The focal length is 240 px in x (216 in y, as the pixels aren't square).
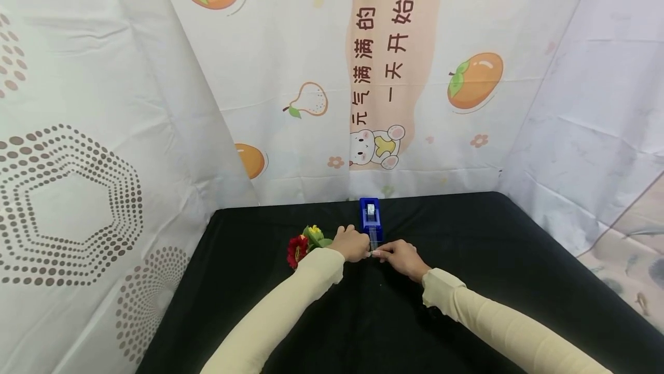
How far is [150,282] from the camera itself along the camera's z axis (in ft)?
1.692

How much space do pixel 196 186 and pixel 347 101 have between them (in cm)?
54.1

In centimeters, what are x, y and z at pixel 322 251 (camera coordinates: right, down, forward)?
(-0.9, 14.0, 46.8)

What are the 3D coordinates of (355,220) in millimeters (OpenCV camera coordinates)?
(95, 128, 814)

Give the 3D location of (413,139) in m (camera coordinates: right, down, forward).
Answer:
(0.250, -0.152, 0.698)

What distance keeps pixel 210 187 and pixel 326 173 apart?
0.388 m

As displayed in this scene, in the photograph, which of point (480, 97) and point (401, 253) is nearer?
point (401, 253)

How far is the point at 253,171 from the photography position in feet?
2.402

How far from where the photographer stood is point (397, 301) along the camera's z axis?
1.819 feet

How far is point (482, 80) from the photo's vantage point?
2.034ft

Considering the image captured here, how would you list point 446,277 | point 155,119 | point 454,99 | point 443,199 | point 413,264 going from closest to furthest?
point 446,277, point 413,264, point 155,119, point 454,99, point 443,199

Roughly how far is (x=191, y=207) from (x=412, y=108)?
682mm

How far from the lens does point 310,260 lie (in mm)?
458

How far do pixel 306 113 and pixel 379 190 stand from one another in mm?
388

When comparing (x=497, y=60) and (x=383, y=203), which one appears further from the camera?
(x=383, y=203)

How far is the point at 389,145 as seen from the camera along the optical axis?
721 mm

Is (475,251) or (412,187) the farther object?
(412,187)

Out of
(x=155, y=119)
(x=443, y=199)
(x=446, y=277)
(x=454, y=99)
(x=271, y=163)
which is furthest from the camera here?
(x=443, y=199)

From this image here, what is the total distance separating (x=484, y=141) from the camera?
28.64 inches

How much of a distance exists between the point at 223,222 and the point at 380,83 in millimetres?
663

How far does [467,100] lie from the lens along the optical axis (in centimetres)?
65.1

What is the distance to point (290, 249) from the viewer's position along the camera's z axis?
59.8 centimetres

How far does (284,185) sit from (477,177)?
2.167 feet
